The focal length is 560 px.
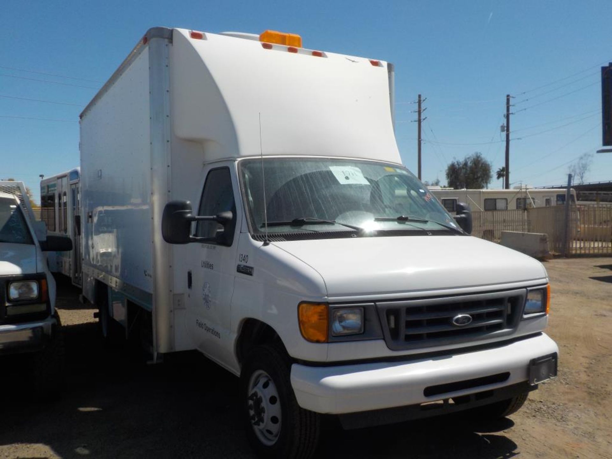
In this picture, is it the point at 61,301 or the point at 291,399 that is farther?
the point at 61,301

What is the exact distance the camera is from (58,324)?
5.34 metres

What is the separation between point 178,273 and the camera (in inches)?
196

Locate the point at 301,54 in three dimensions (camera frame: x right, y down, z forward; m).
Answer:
(-0.05, -1.64, 5.21)

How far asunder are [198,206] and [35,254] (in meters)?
1.69

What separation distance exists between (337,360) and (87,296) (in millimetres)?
5958

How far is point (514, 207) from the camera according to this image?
2455 centimetres

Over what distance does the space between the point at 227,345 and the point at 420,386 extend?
5.24ft

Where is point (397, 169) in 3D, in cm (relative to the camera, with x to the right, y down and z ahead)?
(85, -56, 520)

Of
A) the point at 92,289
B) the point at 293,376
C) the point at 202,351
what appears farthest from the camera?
the point at 92,289

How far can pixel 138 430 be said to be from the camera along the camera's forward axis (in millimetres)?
4605

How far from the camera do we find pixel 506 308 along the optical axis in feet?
12.3

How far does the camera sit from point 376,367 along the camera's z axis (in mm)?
3275

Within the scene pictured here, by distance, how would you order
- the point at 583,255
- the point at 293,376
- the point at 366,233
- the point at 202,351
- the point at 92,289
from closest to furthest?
the point at 293,376
the point at 366,233
the point at 202,351
the point at 92,289
the point at 583,255

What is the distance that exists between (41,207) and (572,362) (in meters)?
15.0

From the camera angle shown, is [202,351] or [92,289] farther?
[92,289]

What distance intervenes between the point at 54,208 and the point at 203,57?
11630mm

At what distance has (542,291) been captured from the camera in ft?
13.1

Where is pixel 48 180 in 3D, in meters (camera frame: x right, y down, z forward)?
(-7.03, -1.33, 15.24)

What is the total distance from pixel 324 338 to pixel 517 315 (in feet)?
4.71

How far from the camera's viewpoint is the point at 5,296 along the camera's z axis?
4.63 metres

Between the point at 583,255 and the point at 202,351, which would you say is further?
the point at 583,255

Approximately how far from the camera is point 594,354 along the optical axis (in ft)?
21.4
